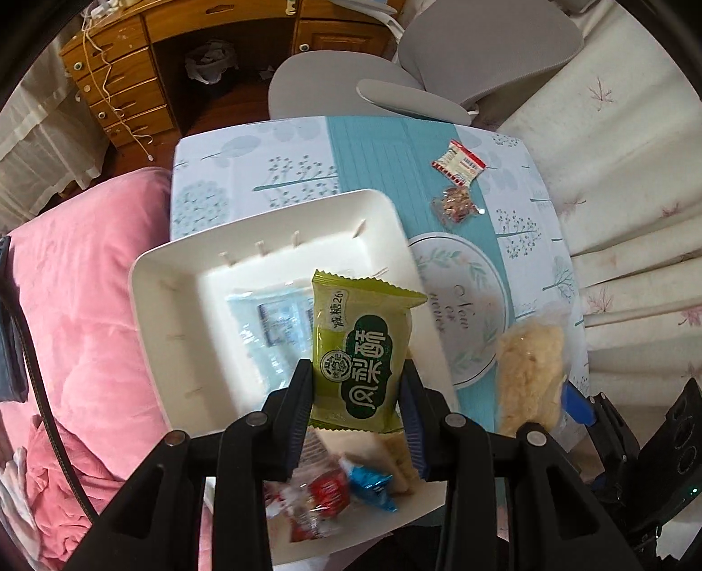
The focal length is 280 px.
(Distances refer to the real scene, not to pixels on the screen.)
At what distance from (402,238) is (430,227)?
134mm

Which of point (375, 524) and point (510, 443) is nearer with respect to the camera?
point (510, 443)

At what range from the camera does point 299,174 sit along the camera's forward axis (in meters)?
0.327

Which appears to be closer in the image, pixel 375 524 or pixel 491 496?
pixel 491 496

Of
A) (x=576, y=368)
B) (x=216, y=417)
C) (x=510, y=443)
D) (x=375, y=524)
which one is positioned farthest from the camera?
(x=576, y=368)

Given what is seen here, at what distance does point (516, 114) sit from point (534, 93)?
0.074m

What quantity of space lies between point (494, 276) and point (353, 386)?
33.5cm

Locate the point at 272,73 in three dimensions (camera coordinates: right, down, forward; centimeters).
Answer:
(-42.3, -115.6, 113.2)

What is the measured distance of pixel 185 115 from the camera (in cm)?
91.2

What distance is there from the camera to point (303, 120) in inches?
13.60

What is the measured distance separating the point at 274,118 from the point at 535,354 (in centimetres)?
69.0

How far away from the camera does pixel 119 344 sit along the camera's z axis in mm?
343

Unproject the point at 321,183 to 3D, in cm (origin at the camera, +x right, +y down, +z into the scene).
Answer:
(-3.7, -12.8, 33.1)

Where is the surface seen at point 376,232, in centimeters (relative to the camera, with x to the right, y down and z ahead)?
(2.6, -5.4, 28.2)

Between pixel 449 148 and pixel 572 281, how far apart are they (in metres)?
0.348

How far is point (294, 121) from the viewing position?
342 millimetres

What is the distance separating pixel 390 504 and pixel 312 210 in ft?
0.969

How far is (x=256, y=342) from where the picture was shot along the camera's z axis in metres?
0.249

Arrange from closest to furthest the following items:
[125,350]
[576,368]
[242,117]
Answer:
[125,350] < [576,368] < [242,117]

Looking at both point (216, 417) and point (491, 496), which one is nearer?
point (491, 496)

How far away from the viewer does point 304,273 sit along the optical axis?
30.2cm

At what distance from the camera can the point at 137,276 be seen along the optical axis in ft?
0.617

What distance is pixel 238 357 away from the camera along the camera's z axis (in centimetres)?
27.1
